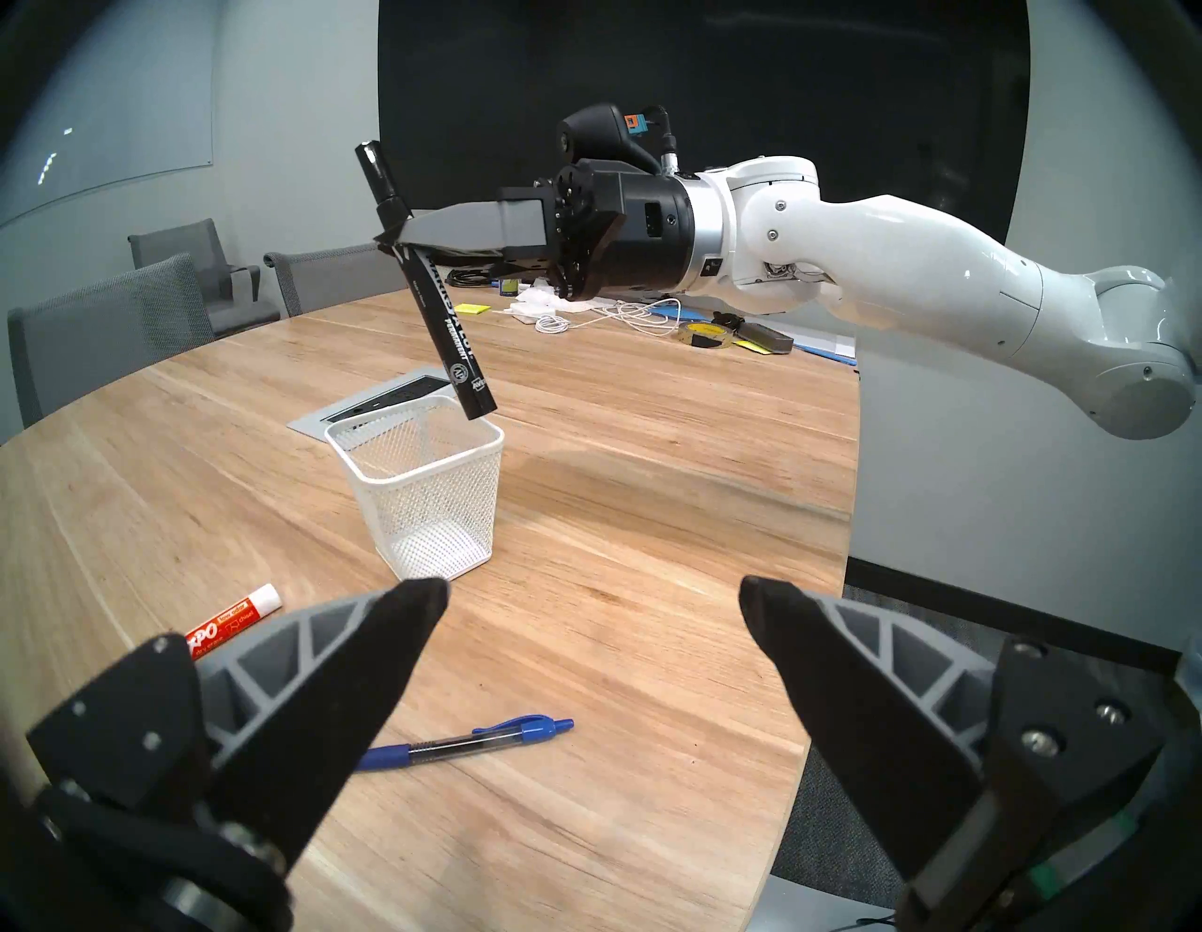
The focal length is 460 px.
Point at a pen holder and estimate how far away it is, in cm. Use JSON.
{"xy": [415, 529], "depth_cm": 27.8}
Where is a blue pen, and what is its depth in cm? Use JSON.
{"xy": [527, 729], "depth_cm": 23.4}
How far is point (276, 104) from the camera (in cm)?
145.7
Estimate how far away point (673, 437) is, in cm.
55.8
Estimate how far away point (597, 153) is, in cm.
26.0
